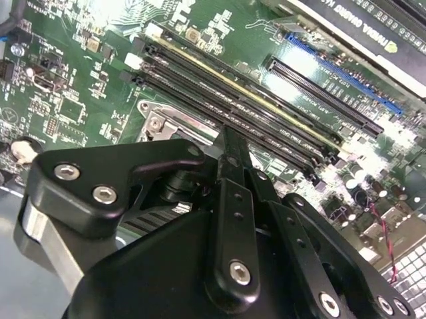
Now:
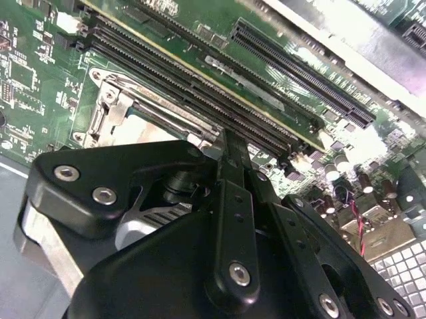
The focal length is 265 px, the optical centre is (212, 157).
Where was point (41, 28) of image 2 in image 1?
[99, 68]
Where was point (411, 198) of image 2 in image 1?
[418, 199]
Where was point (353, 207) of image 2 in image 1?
[373, 209]
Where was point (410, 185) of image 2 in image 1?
[416, 187]
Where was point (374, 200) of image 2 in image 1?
[388, 204]
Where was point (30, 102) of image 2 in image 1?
[73, 135]
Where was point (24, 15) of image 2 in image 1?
[85, 58]
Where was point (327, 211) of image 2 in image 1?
[348, 218]
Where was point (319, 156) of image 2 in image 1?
[342, 165]
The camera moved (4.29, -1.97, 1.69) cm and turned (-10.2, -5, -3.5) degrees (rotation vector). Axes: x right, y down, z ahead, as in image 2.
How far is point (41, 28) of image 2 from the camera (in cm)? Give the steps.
Same point in image 1: (99, 68)
Lens distortion: small
Without the rotation = (99, 68) rotated by (10.2, 5, 3.5) degrees = (125, 9)
Shift in x = 125 - 41 = 84 px
Pixels from centre = 125 - 212 = -87 px
Depth = (focal length * move right - pixels from centre * move ahead) / shift = (265 * 4.29 - (-87) * 1.69) / 84 = (1136.85 - (-147.03)) / 84 = 1283.88 / 84 = 15.3 cm
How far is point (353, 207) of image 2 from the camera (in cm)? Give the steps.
Same point in image 1: (373, 209)
Lens distortion: small
Without the rotation = (373, 209) rotated by (10.2, 5, 3.5) degrees = (400, 174)
Shift in x = 400 - 353 = 47 px
Pixels from centre = 400 - 212 = 188 px
Depth = (focal length * move right - pixels from centre * move ahead) / shift = (265 * 4.29 - 188 * 1.69) / 47 = (1136.85 - 317.72) / 47 = 819.13 / 47 = 17.4 cm
